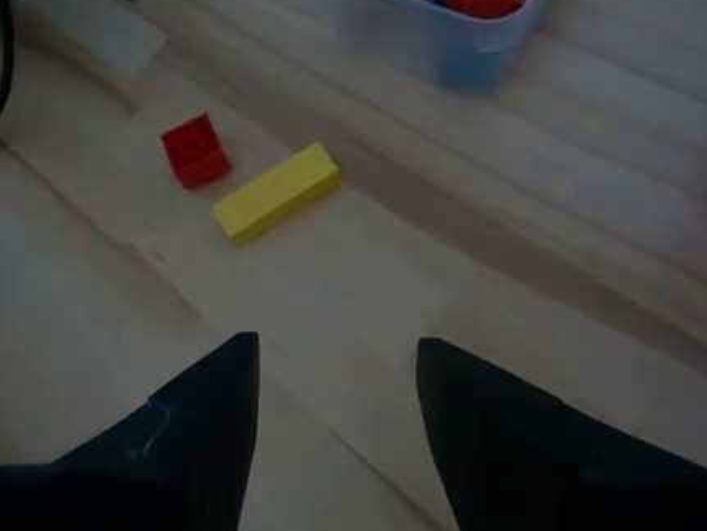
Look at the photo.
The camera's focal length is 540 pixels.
(1) Which vertical edge of the frame is the closest one to the red block at x=198, y=159, right or left?
(A) right
(B) left
Solution: (B)
(2) Hit the red block at x=198, y=159 from its right side, as seen in the image: would it move toward the picture's middle?
(A) yes
(B) no
Solution: (B)
